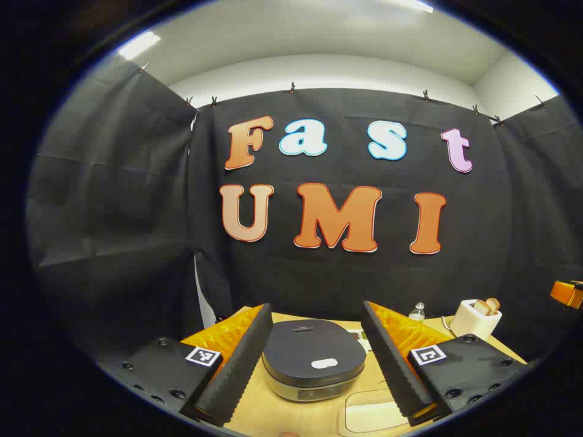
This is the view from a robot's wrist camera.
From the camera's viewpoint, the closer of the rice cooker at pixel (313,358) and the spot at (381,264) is the rice cooker at pixel (313,358).
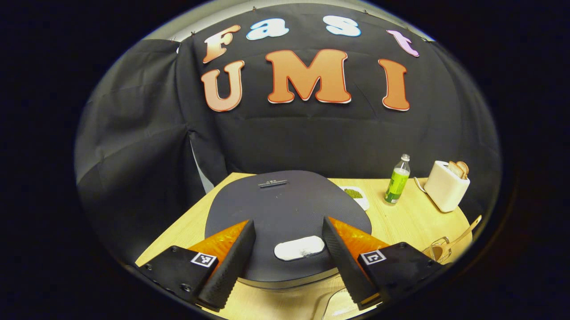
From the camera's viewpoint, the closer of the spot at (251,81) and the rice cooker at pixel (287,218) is the rice cooker at pixel (287,218).
